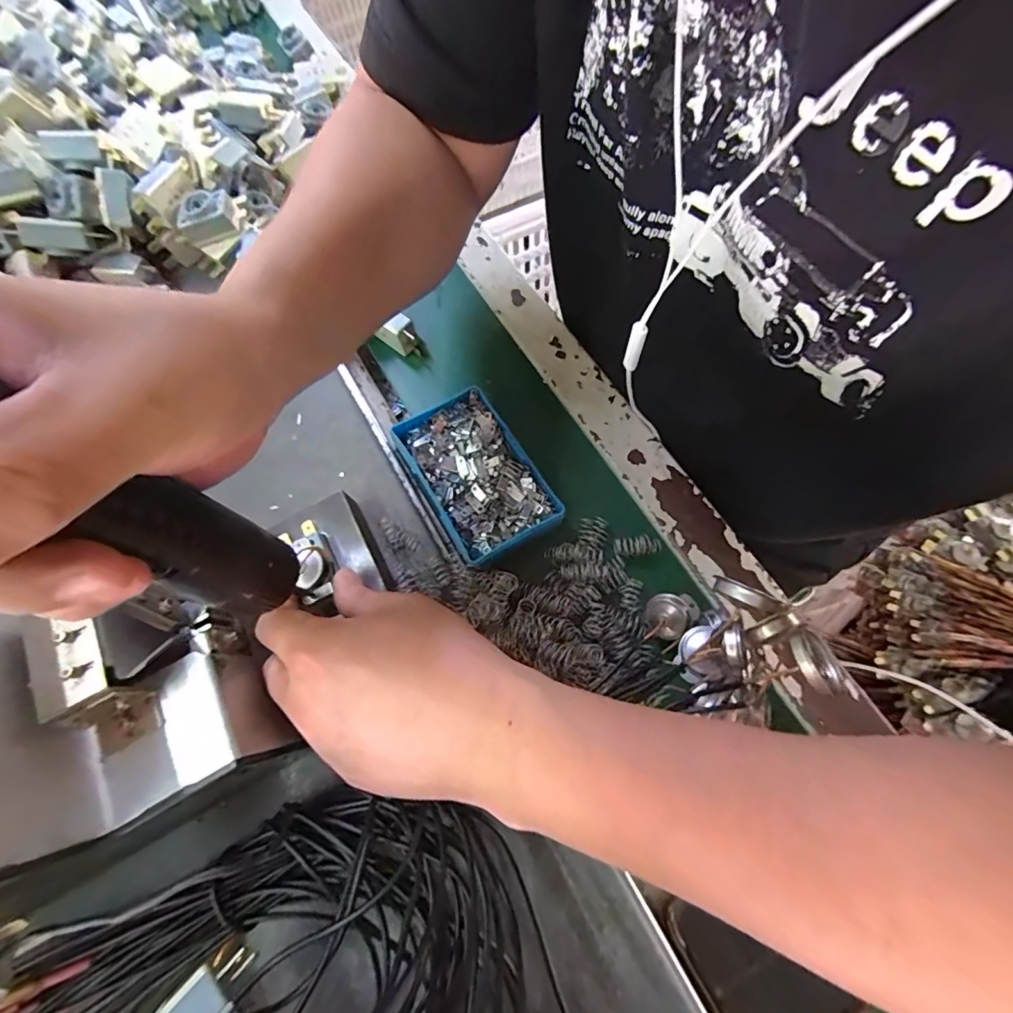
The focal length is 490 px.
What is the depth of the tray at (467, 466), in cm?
32.7
